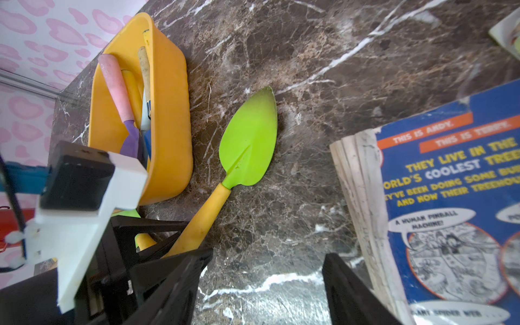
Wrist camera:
[request] Tell me: does a rightward step of the gripper take it away from the purple shovel at 109,64? True or false?
[reply] True.
[request] To get the narrow green shovel at 248,141 to the purple shovel at 109,64, which way does it have to go in the frame: down or up?
[reply] up
[request] The purple shovel at 109,64 is where the narrow green shovel at 248,141 has to end up. Which way does it move, left or right?
[reply] left
